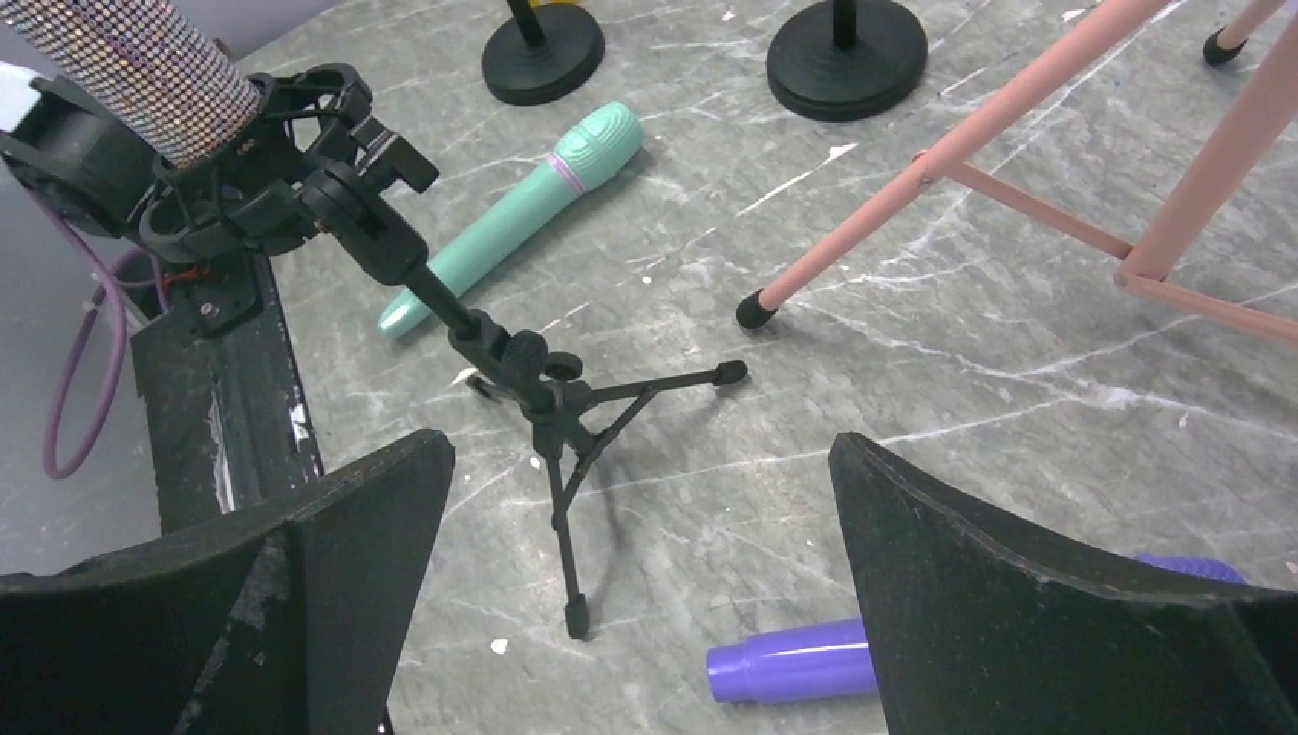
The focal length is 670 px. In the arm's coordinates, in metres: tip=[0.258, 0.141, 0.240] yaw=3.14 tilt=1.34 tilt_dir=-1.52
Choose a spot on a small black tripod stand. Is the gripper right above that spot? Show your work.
Small black tripod stand: pixel (512, 359)
Spot straight below the gripper: (751, 593)
Gap right in the picture ≈ -0.070 m
Gap up in the picture ≈ 0.068 m
Picture right, in the arm's axes = (cos(yaw), sin(yaw)) = (cos(3.14), sin(3.14)) = (-1.000, 0.002)
Picture up, in the arm's axes = (-sin(yaw), cos(yaw)) = (-0.002, -1.000)
Move = gap right × picture right + gap up × picture up = -0.070 × (-1.000, 0.002) + 0.068 × (-0.002, -1.000) = (0.070, -0.068) m
Target = tip + move = (0.258, 0.141) + (0.070, -0.068) = (0.328, 0.073) m
Distance to move = √(0.070² + (-0.068)²) = 0.098 m
Lined up (within 0.02 m)? 0.098 ≥ 0.02, so no
